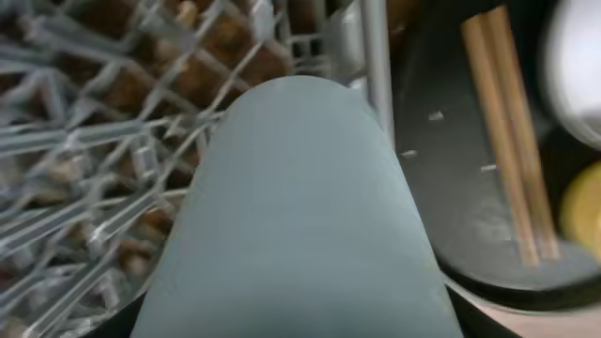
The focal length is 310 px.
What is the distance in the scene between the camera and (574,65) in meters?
0.258

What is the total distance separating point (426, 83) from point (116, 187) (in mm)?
265

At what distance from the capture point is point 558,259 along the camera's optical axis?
0.982 feet

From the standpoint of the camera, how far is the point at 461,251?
288 mm

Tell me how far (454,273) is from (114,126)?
0.326 meters

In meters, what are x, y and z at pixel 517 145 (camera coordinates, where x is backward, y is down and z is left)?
(-0.268, -0.022, -0.192)

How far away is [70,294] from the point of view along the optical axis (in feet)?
0.801

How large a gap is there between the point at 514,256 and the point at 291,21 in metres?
0.299

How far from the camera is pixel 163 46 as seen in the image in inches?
8.88

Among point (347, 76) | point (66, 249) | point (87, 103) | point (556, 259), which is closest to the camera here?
point (347, 76)

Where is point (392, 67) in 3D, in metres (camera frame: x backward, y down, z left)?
(-0.245, -0.082, -0.073)

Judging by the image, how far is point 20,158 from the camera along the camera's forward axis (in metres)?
0.229

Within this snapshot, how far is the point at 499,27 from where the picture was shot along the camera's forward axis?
24.6 centimetres

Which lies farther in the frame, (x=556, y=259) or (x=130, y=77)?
(x=556, y=259)

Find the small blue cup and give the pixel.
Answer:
(300, 216)

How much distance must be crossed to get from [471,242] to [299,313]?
0.942ft

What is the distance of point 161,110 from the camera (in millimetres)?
233

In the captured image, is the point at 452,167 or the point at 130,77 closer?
the point at 130,77
